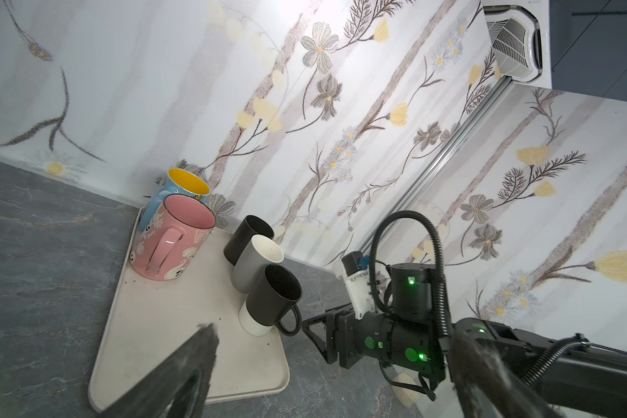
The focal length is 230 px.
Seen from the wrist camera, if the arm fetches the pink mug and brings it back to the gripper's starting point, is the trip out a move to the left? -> Yes
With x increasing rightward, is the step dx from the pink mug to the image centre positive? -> Yes
